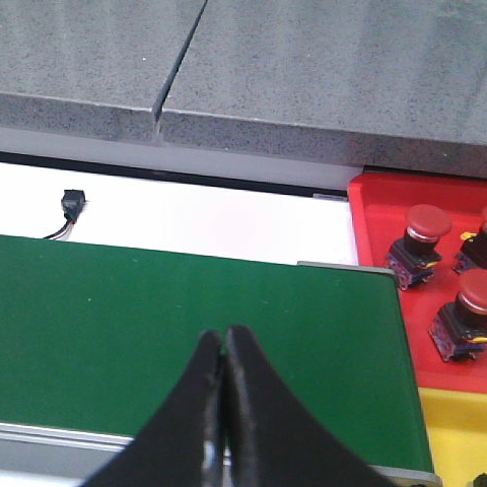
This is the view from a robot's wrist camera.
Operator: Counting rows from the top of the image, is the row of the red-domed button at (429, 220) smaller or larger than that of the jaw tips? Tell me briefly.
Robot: The row number is smaller for the red-domed button at (429, 220).
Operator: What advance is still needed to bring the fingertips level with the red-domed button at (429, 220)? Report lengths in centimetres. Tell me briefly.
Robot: It's 30.4 centimetres.
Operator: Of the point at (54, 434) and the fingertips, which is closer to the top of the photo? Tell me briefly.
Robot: The fingertips are nearer the top of the photo than the point at (54, 434).
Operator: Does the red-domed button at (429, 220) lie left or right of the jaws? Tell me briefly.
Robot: Going by the photo, right.
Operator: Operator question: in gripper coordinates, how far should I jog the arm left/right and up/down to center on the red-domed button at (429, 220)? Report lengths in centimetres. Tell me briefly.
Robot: It's 17.2 centimetres to the right and 6.9 centimetres down.
